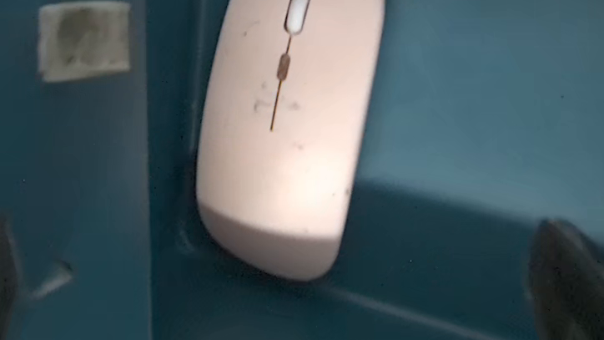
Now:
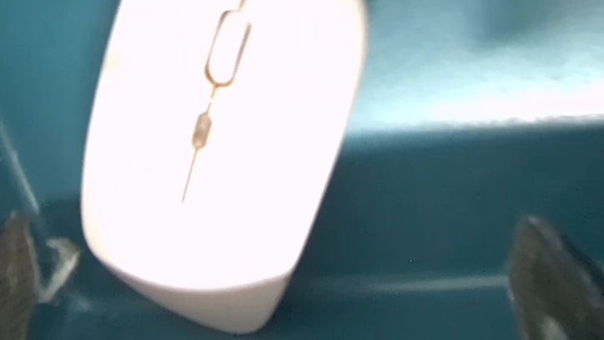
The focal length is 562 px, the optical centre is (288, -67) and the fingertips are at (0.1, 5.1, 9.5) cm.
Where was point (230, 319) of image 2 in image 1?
[286, 265]
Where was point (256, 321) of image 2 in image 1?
[307, 272]
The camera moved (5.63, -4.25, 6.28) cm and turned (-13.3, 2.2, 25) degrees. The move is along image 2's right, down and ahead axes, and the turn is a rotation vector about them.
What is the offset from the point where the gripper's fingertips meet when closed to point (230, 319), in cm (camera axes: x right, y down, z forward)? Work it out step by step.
Same point in image 1: (286, 265)
Lens distortion: small
With the camera's turn undone = (286, 265) rotated by (13.3, -2.2, -25) degrees = (367, 89)
Disparity in y = 89 - 319 = -230 px
Pixels from centre = 89 - (-67) = 156 px
Depth = (focal length × move down - pixels from centre × move ahead) / disparity = (562 × (-4.25) - 156 × 6.28) / (-230) = (-2388.5 - 979.68) / (-230) = -3368.18 / (-230) = 14.6 cm
Right of the camera ≈ -1.5 cm
Down from the camera ≈ 9.3 cm
From the fingertips = (right, down, depth) - fingertips = (-1.5, 9.3, 14.6) - (0.1, 5.1, 9.5) = (-1.6, 4.2, 5.1) cm
Is that point where the fingertips would close? no
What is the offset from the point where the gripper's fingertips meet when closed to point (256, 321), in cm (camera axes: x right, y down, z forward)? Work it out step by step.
Same point in image 1: (307, 272)
Lens distortion: small
With the camera's turn undone = (307, 272) rotated by (13.3, -2.2, -25) degrees = (386, 86)
Disparity in y = 86 - 321 = -235 px
Pixels from centre = 86 - (-67) = 153 px
Depth = (focal length × move down - pixels from centre × move ahead) / disparity = (562 × (-4.25) - 153 × 6.28) / (-235) = (-2388.5 - 960.84) / (-235) = -3349.34 / (-235) = 14.3 cm
Right of the camera ≈ -0.8 cm
Down from the camera ≈ 9.2 cm
From the fingertips = (right, down, depth) - fingertips = (-0.8, 9.2, 14.3) - (0.1, 5.1, 9.5) = (-0.9, 4.1, 4.8) cm
Is that point where the fingertips would close? no
